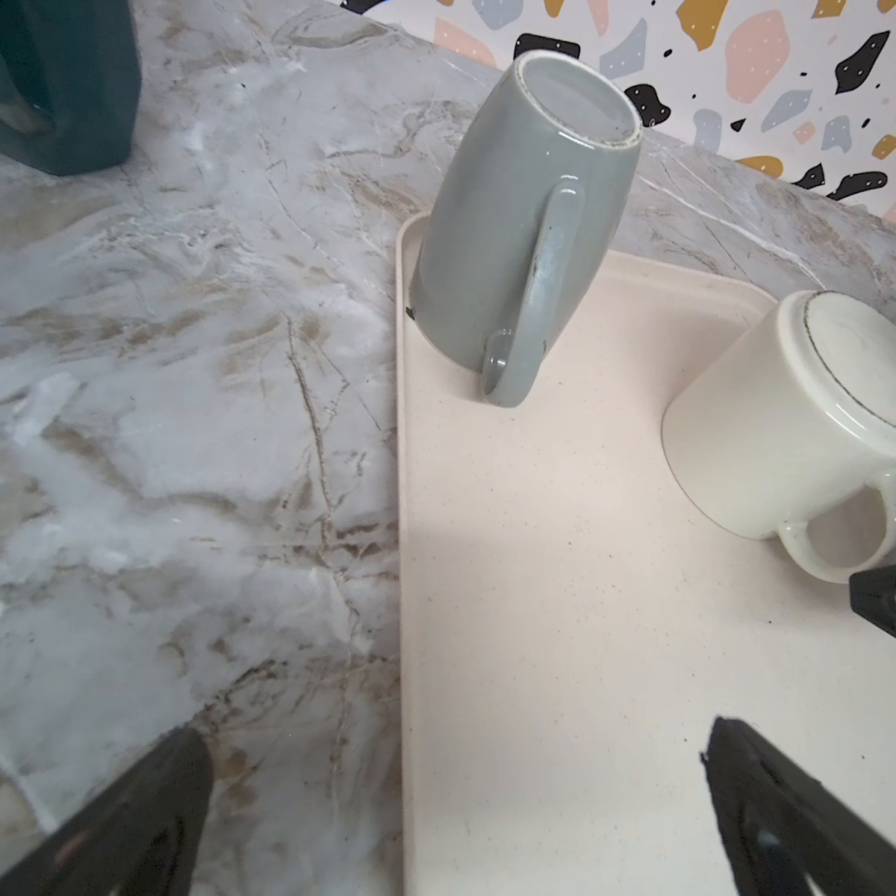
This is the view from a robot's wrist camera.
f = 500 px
how far is the handle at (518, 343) from the camera along each axis (x forward, y right, z down)? give three numbers in cm. Answer: (19.0, 2.1, -4.3)
